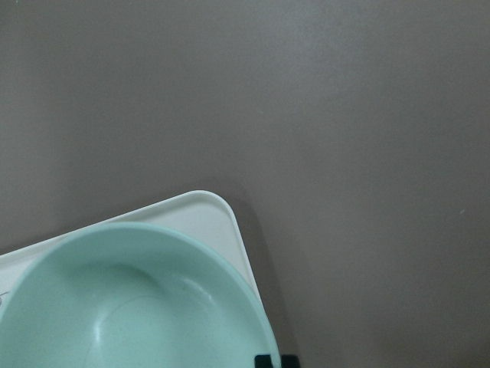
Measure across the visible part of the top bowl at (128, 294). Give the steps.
Real size ≈ 13.6 cm
Edge pixels: (11, 295), (254, 295)
Apparent size = 254 - 11 = 243 px
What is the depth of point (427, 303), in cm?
29.0
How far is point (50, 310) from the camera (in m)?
0.205
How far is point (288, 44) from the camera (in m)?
0.324
